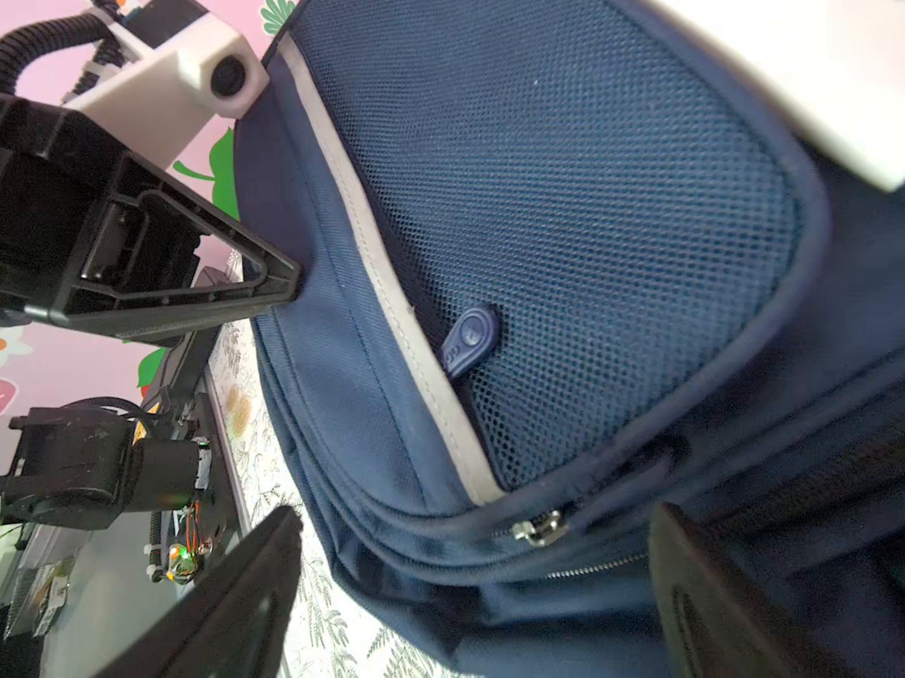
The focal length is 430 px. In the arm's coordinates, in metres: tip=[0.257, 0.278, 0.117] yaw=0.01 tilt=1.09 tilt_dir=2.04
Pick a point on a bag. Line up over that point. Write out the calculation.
Bag: pixel (512, 173)
Where the gripper would land: (489, 530)
Error right in the picture ≈ 0.018 m
Error up in the picture ≈ 0.083 m
Picture right, in the arm's axes = (cos(yaw), sin(yaw)) = (cos(0.01), sin(0.01)) = (1.000, 0.010)
Picture up, in the arm's axes = (-sin(yaw), cos(yaw)) = (-0.010, 1.000)
Move = error right × picture right + error up × picture up = 0.018 × (1.000, 0.010) + 0.083 × (-0.010, 1.000) = (0.017, 0.083) m
New position = tip + move = (0.257, 0.278) + (0.017, 0.083) = (0.274, 0.361) m
Length of the move = √(0.017² + 0.083²) = 0.085 m
Lined up already (within 0.02 m)? 0.085 ≥ 0.02, so no
